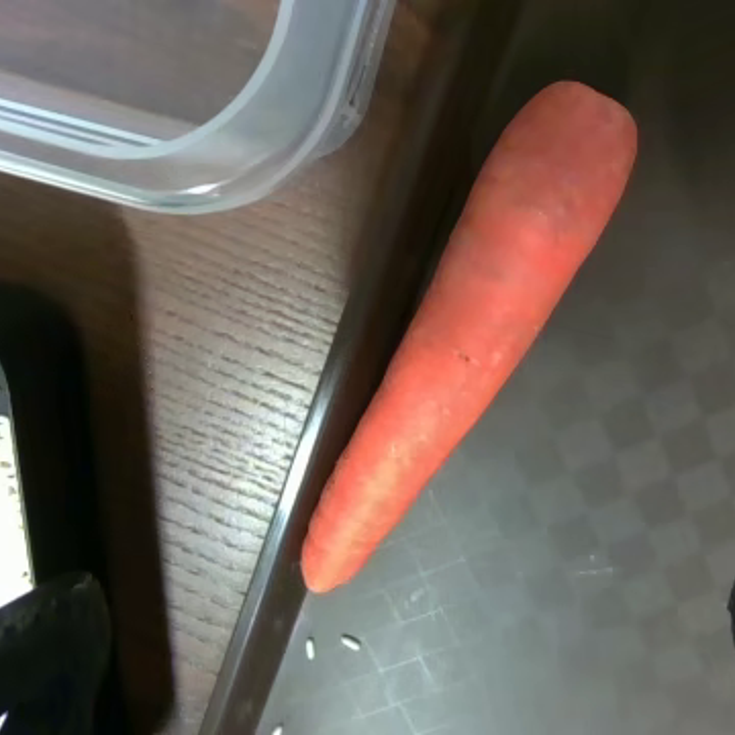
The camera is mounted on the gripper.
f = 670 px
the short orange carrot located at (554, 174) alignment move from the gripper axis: 1in right, 2in up
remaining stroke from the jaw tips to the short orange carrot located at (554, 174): 3in
